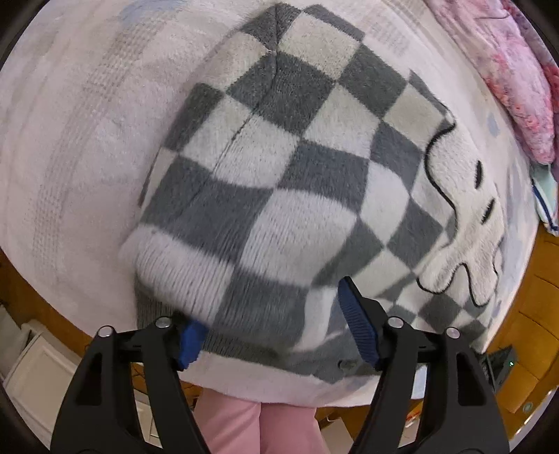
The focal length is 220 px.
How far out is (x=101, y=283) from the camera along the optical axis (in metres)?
0.168

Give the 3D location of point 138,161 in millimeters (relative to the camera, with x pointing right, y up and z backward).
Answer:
(-118, 52, -145)

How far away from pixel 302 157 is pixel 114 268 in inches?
8.20

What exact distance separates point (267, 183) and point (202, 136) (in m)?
0.057

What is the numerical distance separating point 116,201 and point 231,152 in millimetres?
120

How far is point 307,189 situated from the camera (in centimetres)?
15.1

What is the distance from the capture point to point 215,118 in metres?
0.129

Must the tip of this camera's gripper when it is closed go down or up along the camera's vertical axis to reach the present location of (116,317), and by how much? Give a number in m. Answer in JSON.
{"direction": "down", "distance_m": 0.074}

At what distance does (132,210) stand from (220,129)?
0.354 ft

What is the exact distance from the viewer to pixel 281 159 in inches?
5.67

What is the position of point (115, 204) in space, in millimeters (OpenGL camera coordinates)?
(-150, 19, -153)

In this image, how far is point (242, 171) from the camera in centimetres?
14.0

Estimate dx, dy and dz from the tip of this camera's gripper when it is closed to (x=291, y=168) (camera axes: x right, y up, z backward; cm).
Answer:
(0.8, 7.4, -1.7)

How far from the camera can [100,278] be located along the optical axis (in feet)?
0.547

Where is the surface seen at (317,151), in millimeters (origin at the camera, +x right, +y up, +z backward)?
(28, 53, -148)

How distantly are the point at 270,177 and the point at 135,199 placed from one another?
0.120 metres

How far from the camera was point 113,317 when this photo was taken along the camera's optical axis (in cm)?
17.9

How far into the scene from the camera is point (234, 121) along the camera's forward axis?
5.15 inches

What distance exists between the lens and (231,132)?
0.132 meters

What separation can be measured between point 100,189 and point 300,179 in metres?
0.183
